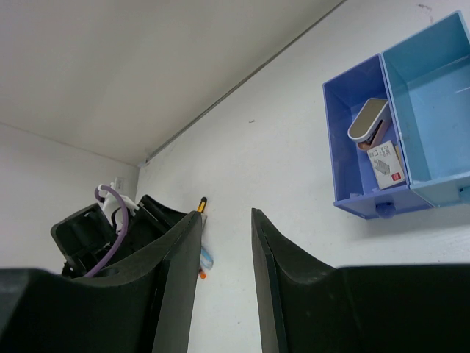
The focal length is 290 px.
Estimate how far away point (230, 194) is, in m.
0.56
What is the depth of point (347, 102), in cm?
39.4
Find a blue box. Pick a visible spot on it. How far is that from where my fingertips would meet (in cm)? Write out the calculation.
Where the fingertips would meet: at (226, 216), depth: about 14.9 cm
Blue box: at (427, 66), depth: about 33.2 cm
Ahead = object depth - fingertip depth = 33.2 - 14.9 = 18.3 cm
Right of the fingertips: about 22.6 cm
Down from the fingertips: about -14.9 cm
Total distance = sqrt(ahead^2 + right^2 + down^2) = sqrt(18.3^2 + 22.6^2 + (-14.9)^2) = 32.7 cm
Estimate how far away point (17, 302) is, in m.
0.03
